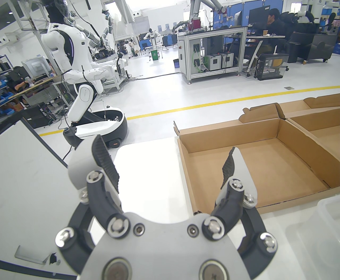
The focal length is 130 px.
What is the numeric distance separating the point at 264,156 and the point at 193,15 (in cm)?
345.8

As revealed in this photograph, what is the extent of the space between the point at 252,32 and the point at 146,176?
357.5 centimetres

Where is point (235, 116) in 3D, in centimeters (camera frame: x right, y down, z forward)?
(93.8, -33.0, 166.8)

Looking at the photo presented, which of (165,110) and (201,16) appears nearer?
(165,110)

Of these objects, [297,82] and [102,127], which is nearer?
[102,127]

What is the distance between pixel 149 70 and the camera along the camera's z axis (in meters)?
4.093

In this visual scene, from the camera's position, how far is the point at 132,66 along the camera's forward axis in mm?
4708

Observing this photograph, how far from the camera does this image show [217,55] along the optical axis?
261.3cm

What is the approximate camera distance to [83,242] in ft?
0.208

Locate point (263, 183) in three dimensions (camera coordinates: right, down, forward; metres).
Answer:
(0.232, 0.098, 0.288)

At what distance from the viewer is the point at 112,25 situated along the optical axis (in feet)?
11.047

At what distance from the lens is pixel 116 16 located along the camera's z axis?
4.676 meters

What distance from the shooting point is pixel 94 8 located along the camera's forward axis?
384.6 cm

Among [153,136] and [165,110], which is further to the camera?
[165,110]

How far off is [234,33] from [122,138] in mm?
2902

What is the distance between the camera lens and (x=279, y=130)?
0.373m

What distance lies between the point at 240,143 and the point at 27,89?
371.1 cm
